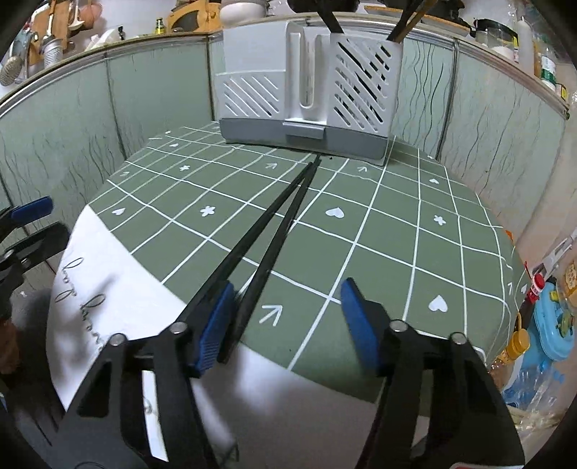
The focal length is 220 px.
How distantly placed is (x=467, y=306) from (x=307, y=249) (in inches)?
5.05

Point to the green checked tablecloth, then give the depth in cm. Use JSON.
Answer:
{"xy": [397, 231], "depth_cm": 16.9}

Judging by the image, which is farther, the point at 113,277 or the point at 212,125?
the point at 212,125

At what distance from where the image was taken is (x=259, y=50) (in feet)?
0.73

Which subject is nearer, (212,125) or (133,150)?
(212,125)

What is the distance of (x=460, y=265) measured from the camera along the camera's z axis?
0.14 metres

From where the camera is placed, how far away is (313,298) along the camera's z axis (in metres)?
0.13

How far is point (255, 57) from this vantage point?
230 mm

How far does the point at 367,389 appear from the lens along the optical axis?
0.08 metres

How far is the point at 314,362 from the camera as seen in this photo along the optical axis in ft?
0.32

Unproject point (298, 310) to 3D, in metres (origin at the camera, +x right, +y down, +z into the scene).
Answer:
(0.007, 0.045, 0.122)

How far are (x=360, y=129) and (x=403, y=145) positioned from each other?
154mm

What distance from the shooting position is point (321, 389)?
87 millimetres

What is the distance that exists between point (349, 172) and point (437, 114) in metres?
0.49

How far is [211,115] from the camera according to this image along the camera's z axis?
87.0 centimetres

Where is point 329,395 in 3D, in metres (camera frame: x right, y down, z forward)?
(0.021, 0.079, 0.084)

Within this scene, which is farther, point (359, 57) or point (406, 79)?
point (406, 79)

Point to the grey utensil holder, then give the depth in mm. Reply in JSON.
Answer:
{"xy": [307, 90], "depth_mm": 235}

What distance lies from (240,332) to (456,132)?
0.69 metres
